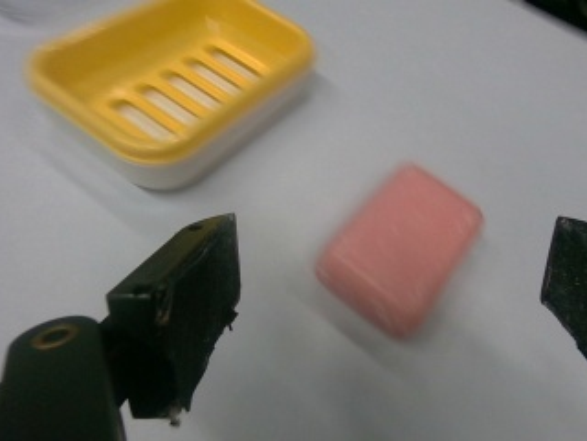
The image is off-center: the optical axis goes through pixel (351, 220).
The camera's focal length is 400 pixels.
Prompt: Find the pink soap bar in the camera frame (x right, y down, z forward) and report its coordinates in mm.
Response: (17, 16, 173)

